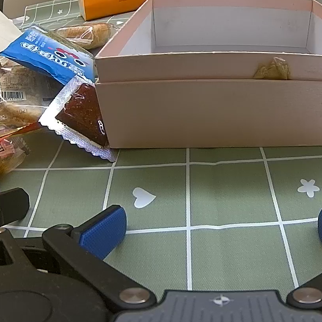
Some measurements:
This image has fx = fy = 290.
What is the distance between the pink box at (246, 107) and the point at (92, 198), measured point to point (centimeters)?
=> 11.2
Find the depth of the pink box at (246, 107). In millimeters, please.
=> 176
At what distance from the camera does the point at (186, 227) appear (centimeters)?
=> 15.6
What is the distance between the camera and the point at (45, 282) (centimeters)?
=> 6.2
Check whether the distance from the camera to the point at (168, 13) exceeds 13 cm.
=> Yes.
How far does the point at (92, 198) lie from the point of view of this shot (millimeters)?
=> 181
